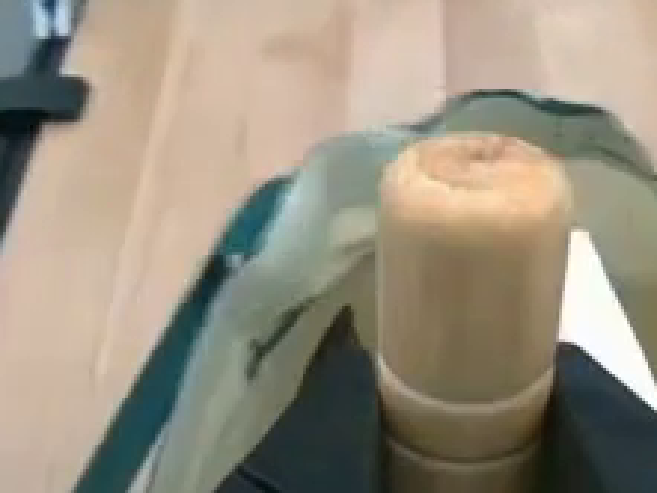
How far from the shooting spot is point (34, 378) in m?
0.376

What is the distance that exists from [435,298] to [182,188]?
1.171ft

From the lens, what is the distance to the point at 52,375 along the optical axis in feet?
1.235

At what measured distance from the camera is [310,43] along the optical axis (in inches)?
19.06

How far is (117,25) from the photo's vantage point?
20.31 inches

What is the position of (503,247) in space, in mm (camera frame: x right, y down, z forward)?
(14, 0, 79)

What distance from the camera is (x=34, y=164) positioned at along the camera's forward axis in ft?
1.490

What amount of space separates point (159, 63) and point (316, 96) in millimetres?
90

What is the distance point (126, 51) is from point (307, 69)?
0.100m

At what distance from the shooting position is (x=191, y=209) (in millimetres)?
421

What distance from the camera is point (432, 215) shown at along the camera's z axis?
0.079 metres

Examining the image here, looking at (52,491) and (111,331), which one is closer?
(52,491)

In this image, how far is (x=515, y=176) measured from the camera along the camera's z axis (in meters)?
0.081

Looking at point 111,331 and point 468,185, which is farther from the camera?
point 111,331

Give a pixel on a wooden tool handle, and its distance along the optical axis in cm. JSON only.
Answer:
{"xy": [468, 328], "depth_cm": 8.3}

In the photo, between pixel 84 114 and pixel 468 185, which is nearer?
pixel 468 185

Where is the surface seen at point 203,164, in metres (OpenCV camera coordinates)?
(-0.056, -0.037, 0.438)

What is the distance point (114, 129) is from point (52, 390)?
0.145m
